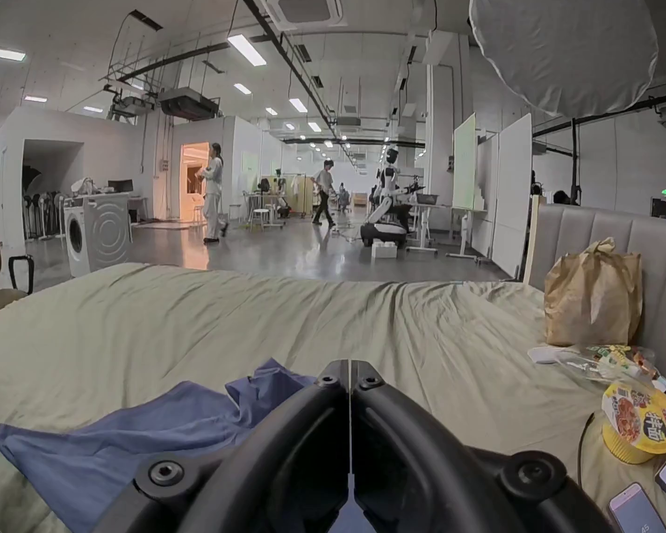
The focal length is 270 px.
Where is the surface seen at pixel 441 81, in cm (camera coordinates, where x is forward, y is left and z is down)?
(465.1, -240.2, -415.2)

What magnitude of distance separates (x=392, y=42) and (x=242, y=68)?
383.4 cm

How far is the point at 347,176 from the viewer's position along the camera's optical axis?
6814 millimetres

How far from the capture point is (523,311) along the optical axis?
68.4 cm

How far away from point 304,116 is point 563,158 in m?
8.144

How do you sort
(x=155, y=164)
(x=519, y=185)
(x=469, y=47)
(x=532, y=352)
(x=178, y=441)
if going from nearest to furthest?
(x=178, y=441) < (x=532, y=352) < (x=519, y=185) < (x=469, y=47) < (x=155, y=164)

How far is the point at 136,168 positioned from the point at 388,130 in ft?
23.610

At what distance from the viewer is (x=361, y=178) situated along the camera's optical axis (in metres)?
6.735

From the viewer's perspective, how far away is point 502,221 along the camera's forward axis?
107.56 inches

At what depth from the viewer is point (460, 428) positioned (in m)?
0.324

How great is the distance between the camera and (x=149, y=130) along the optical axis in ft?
18.276

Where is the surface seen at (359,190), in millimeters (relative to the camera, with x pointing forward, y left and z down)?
(6769, -679, -2010)

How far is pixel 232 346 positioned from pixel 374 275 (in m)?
2.337

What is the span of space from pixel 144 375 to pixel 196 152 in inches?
306.88

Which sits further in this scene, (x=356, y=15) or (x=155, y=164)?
(x=155, y=164)

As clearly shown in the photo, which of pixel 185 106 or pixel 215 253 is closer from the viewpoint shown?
pixel 215 253

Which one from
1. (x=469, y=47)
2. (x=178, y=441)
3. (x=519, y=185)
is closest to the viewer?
(x=178, y=441)

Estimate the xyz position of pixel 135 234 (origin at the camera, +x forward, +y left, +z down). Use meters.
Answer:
(4.835, 4.396, -0.631)

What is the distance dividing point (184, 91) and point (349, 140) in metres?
4.527

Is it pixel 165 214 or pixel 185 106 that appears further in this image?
pixel 165 214

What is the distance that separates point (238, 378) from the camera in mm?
439

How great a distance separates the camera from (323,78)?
618.1 cm

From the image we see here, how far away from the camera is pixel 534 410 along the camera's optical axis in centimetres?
32.2
